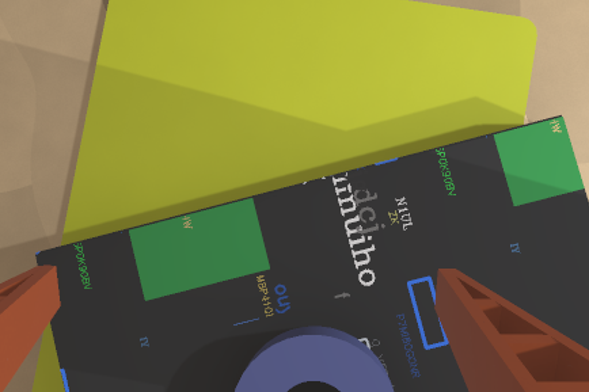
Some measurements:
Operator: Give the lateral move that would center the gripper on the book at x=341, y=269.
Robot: Right: 0.033 meters.
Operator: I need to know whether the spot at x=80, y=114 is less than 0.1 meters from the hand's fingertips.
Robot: Nope.
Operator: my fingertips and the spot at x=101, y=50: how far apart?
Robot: 0.197 meters.
